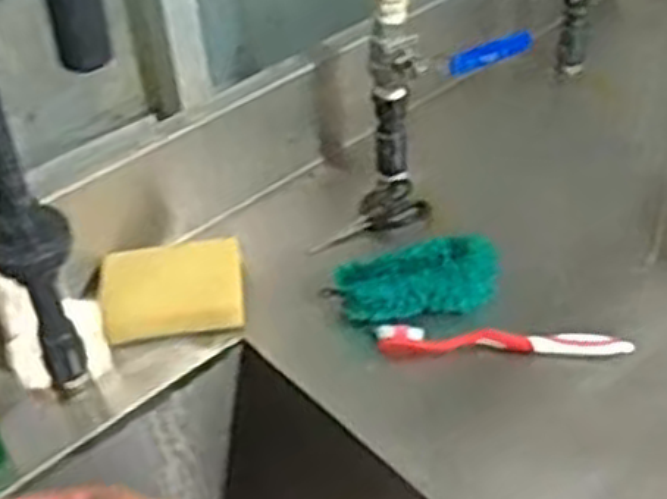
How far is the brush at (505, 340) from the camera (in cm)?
77.0
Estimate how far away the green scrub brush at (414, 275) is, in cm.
79.4
